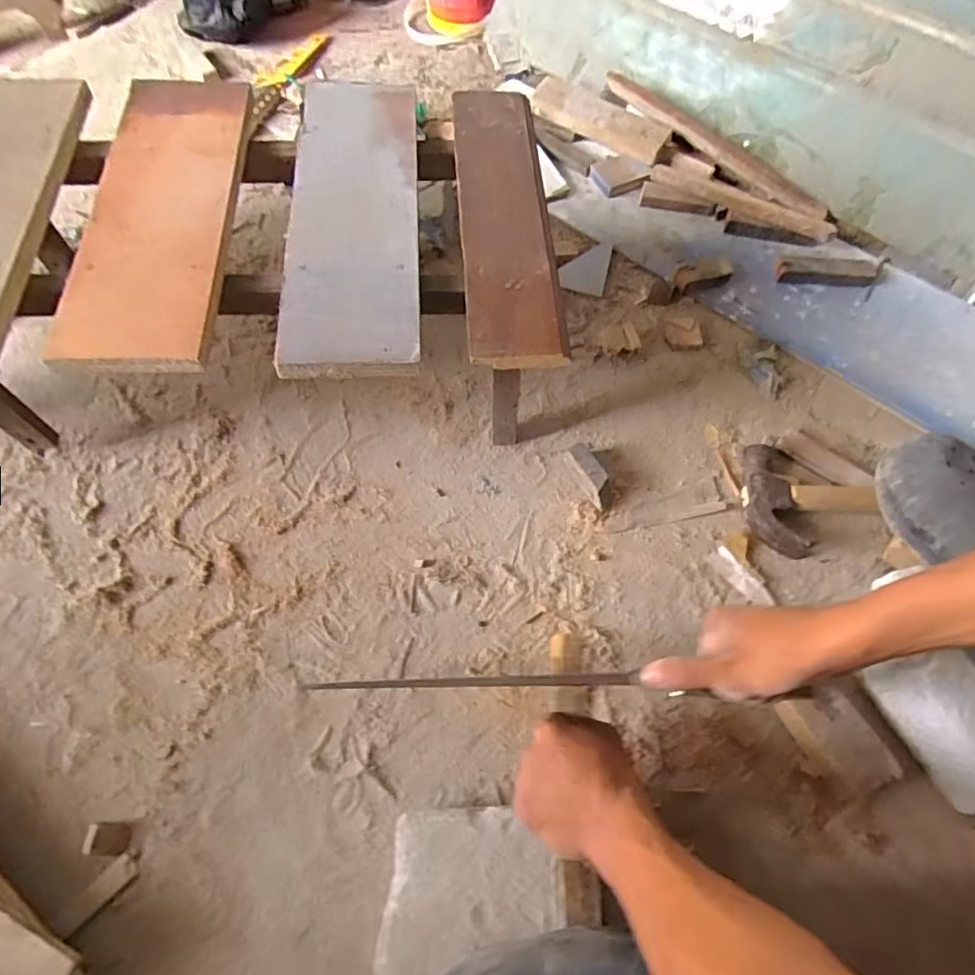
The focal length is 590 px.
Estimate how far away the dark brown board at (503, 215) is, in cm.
54.0
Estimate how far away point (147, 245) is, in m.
0.50
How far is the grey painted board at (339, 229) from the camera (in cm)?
51.9
